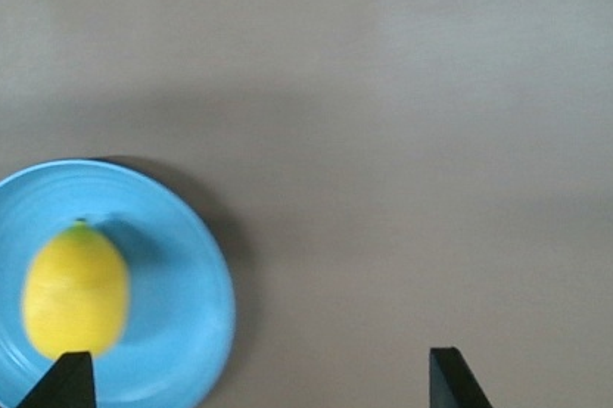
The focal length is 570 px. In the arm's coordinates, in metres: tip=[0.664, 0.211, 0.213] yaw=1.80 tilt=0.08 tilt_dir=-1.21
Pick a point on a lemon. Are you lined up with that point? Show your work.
Lemon: pixel (77, 290)
Where the gripper would land: (307, 198)
Offset right in the picture ≈ -0.128 m
Offset up in the picture ≈ -0.040 m
Picture right, in the arm's axes = (cos(yaw), sin(yaw)) = (cos(1.80), sin(1.80)) = (-0.227, 0.974)
Picture up, in the arm's axes = (-sin(yaw), cos(yaw)) = (-0.974, -0.227)
Move = offset right * picture right + offset up * picture up = -0.128 * (-0.227, 0.974) + (-0.040) * (-0.974, -0.227) = (0.068, -0.116) m
Target = tip + move = (0.664, 0.211) + (0.068, -0.116) = (0.732, 0.095) m
Length of the move = sqrt(0.068^2 + (-0.116)^2) = 0.134 m
Lined up (within 0.02 m)? 0.134 >= 0.02, so no
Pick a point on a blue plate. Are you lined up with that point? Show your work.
Blue plate: pixel (165, 364)
Where the gripper would land: (307, 198)
Offset right in the picture ≈ -0.096 m
Offset up in the picture ≈ -0.113 m
Picture right, in the arm's axes = (cos(yaw), sin(yaw)) = (cos(1.80), sin(1.80)) = (-0.227, 0.974)
Picture up, in the arm's axes = (-sin(yaw), cos(yaw)) = (-0.974, -0.227)
Move = offset right * picture right + offset up * picture up = -0.096 * (-0.227, 0.974) + (-0.113) * (-0.974, -0.227) = (0.132, -0.068) m
Target = tip + move = (0.664, 0.211) + (0.132, -0.068) = (0.796, 0.143) m
Length of the move = sqrt(0.132^2 + (-0.068)^2) = 0.148 m
Lined up (within 0.02 m)? 0.148 >= 0.02, so no
